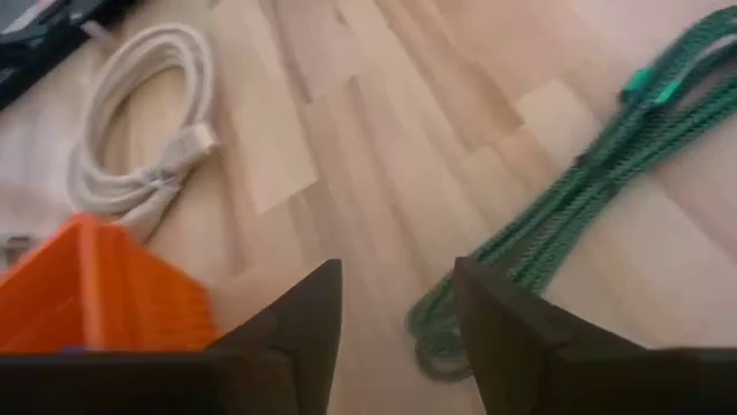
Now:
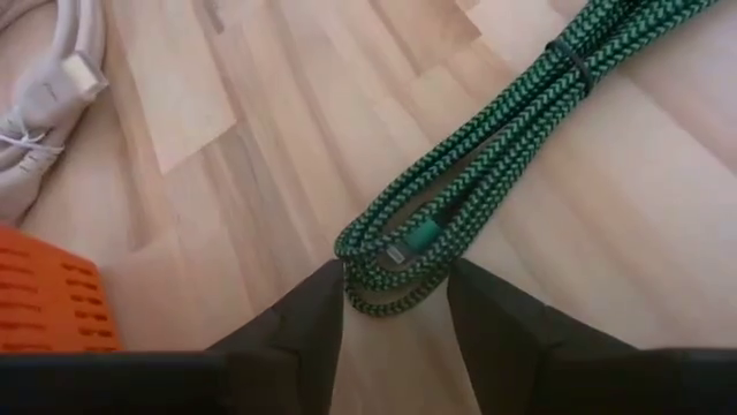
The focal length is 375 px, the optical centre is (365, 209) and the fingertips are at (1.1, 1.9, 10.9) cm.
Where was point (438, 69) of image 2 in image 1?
[486, 150]
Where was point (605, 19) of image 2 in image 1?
[624, 136]
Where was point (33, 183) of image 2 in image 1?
[158, 214]
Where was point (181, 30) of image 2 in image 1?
[276, 98]
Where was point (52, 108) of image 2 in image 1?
[180, 160]
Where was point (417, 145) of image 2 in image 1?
[466, 212]
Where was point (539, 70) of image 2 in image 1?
[572, 180]
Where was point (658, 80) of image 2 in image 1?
[678, 178]
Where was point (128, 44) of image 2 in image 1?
[233, 106]
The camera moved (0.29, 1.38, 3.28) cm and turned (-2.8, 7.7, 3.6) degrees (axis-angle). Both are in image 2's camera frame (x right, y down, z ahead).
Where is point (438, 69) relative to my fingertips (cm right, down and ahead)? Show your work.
In image 1: (486, 150)
Lens distortion: small
Corrected for the turn = (486, 150) rotated by (2.8, -7.7, -3.6) degrees = (429, 128)
Disparity in y = 128 - 69 = 59 px
Pixels from centre = 128 - 209 = -81 px
Depth = (focal length × move down - pixels from centre × move ahead) / disparity = (375 × 1.38 - (-81) × 3.28) / 59 = (517.5 - (-265.68)) / 59 = 783.18 / 59 = 13.3 cm
Right of the camera = (x - centre x) × depth / focal length = (438 - 365) × 13.3 / 375 = 2.6 cm
Down from the camera = (y - centre y) × depth / focal length = (69 - 209) × 13.3 / 375 = -5.0 cm
Offset = (right, down, depth) - fingertips = (2.6, -5.0, 13.3) - (1.1, 1.9, 10.9) = (1.5, -6.9, 2.4) cm
If I closed now, would that point be between the fingertips? no
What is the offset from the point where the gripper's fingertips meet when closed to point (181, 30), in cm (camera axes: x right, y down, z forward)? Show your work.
In image 1: (276, 98)
Lens distortion: small
Corrected for the turn = (276, 98) rotated by (2.8, -7.7, -3.6) degrees = (211, 80)
Disparity in y = 80 - 30 = 50 px
Pixels from centre = 80 - 209 = -129 px
Depth = (focal length × move down - pixels from centre × move ahead) / disparity = (375 × 1.38 - (-129) × 3.28) / 50 = (517.5 - (-423.12)) / 50 = 940.62 / 50 = 18.8 cm
Right of the camera = (x - centre x) × depth / focal length = (181 - 365) × 18.8 / 375 = -9.2 cm
Down from the camera = (y - centre y) × depth / focal length = (30 - 209) × 18.8 / 375 = -9.0 cm
Offset = (right, down, depth) - fingertips = (-9.2, -9.0, 18.8) - (1.1, 1.9, 10.9) = (-10.3, -10.9, 7.9) cm
If I closed now, would that point be between the fingertips? no
